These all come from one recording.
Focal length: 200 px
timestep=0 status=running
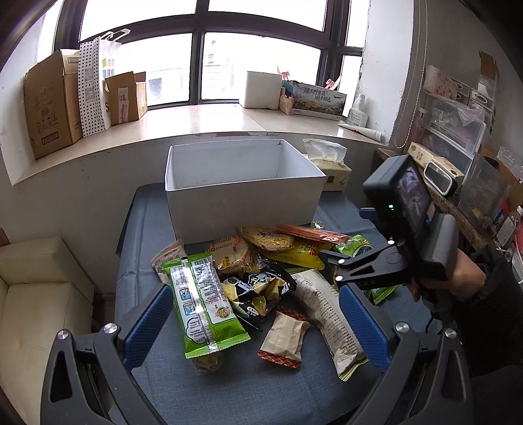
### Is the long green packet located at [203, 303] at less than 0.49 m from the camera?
Yes

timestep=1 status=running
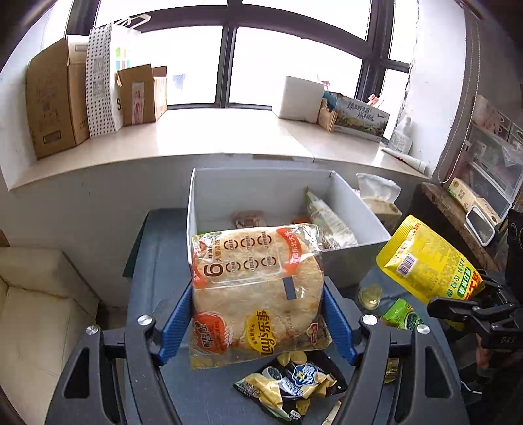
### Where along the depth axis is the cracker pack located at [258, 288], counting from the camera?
0.103 m

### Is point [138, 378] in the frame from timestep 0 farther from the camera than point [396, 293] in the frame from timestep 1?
No

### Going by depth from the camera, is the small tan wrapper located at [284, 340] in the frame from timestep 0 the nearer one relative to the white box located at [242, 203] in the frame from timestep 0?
Yes

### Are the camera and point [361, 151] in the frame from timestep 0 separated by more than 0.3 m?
Yes

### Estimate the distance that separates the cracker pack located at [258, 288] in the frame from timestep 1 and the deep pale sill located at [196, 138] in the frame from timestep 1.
0.434 m

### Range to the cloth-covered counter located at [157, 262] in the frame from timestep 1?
0.320 m

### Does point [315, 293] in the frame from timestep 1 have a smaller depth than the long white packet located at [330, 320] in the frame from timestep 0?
Yes

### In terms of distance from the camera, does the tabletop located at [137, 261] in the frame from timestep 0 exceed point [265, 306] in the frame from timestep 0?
Yes

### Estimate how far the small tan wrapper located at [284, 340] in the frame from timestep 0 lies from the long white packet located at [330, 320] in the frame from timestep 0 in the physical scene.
0.065 m

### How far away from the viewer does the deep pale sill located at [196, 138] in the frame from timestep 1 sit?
0.431 m

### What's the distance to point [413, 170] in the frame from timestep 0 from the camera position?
0.148 m

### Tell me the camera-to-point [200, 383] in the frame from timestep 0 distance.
0.188 m

